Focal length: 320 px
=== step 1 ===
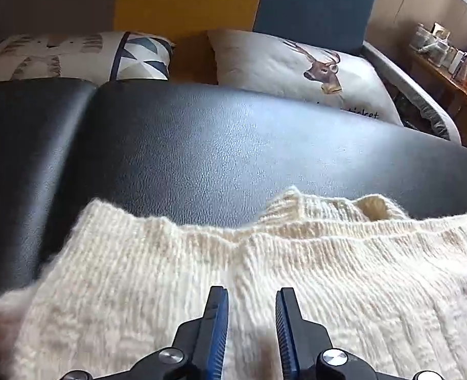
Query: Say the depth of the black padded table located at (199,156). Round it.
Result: approximately 28 cm
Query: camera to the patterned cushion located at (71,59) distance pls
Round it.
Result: approximately 54 cm
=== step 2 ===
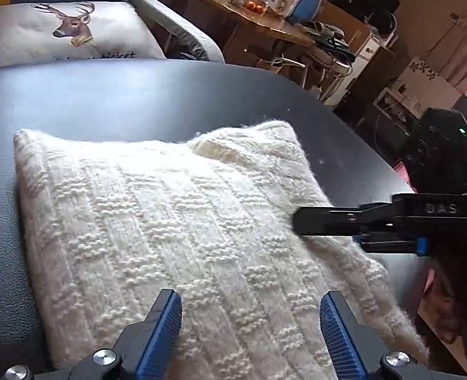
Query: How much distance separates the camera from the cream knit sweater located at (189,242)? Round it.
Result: approximately 18 cm
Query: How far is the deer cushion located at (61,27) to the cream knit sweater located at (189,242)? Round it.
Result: approximately 72 cm
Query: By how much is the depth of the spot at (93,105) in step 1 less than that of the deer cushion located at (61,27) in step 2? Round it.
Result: 30 cm
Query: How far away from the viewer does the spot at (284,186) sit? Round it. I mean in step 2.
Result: approximately 25 cm
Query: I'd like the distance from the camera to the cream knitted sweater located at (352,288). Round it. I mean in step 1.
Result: approximately 17 cm
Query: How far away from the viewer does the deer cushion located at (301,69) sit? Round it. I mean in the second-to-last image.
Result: approximately 71 cm
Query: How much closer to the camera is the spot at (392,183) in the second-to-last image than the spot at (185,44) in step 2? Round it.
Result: 42 cm
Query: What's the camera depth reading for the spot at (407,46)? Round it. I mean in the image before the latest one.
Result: approximately 120 cm
